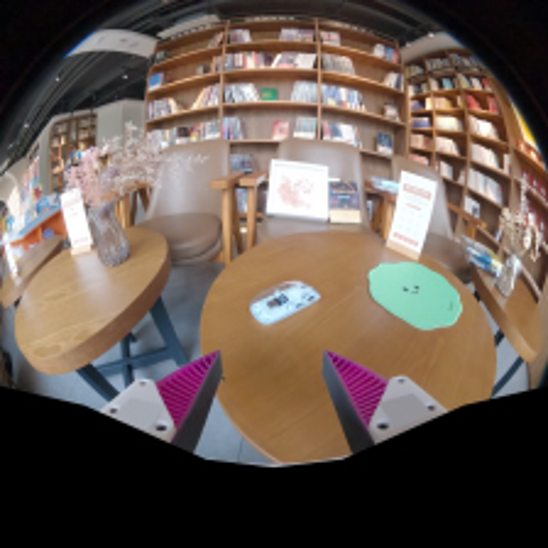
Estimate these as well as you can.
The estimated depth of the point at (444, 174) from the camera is 78.9 inches.
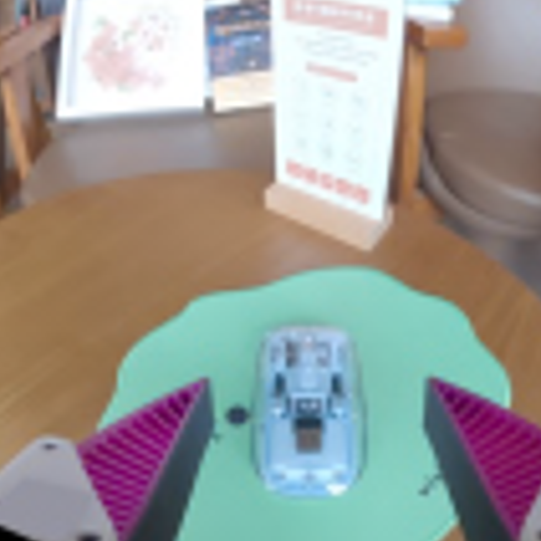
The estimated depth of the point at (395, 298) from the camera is 12.2 inches.
